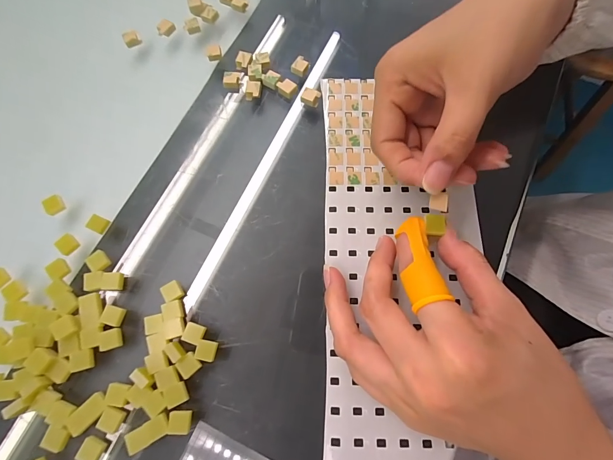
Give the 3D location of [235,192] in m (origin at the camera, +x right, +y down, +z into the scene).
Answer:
(-0.225, -0.118, 1.019)

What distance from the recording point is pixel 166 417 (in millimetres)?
172

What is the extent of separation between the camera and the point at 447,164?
15.6 centimetres

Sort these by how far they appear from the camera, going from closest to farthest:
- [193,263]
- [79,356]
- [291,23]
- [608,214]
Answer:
[79,356]
[608,214]
[193,263]
[291,23]

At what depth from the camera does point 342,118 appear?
0.229 metres

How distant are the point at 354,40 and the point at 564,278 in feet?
3.272

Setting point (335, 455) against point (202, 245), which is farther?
point (202, 245)

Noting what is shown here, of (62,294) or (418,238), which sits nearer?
(418,238)

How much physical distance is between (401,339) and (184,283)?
898 millimetres

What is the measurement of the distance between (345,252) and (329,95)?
11.8cm

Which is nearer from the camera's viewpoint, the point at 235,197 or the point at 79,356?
the point at 79,356

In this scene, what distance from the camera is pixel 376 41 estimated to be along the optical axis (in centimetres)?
106.2

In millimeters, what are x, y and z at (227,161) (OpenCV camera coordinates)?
(-239, -207, 968)

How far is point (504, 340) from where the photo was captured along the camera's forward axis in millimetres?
138

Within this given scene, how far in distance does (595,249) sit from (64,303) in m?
0.441

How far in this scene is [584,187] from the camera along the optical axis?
3.773 feet

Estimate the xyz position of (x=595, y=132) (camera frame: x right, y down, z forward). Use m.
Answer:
(0.974, -0.327, 1.080)

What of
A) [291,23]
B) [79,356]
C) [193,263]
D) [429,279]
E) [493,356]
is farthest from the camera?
[291,23]

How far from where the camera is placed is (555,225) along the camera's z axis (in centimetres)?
35.0

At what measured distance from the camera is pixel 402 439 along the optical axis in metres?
0.169

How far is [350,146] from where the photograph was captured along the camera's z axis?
0.223m

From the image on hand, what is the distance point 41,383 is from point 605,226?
1.551 ft

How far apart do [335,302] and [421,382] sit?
0.055 metres
